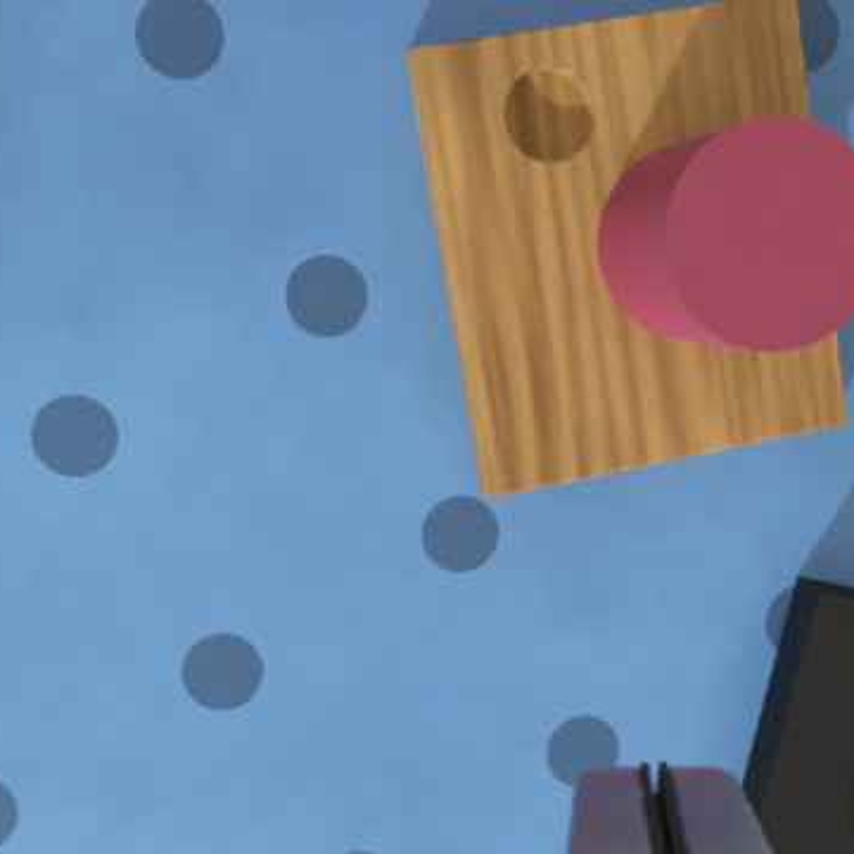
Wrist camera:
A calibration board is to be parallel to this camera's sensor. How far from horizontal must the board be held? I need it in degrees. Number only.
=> 11
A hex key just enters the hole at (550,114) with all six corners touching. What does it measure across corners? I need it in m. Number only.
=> 0.019
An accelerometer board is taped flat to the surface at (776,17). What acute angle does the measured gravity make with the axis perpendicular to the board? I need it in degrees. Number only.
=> 0
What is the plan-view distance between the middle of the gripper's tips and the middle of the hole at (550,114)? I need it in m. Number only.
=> 0.090
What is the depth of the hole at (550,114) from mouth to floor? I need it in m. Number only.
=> 0.006
